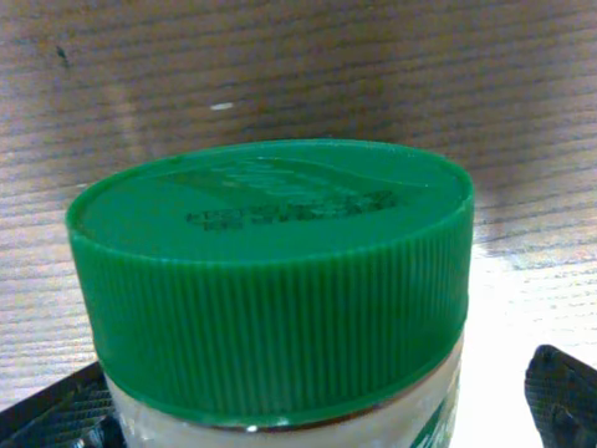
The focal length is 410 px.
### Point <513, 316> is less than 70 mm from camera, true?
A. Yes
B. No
B

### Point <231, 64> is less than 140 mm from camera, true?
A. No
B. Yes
B

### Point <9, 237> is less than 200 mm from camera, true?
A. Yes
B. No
A

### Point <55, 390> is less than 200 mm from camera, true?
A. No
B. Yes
B

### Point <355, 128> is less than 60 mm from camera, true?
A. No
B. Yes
A

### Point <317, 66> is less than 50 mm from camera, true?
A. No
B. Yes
A

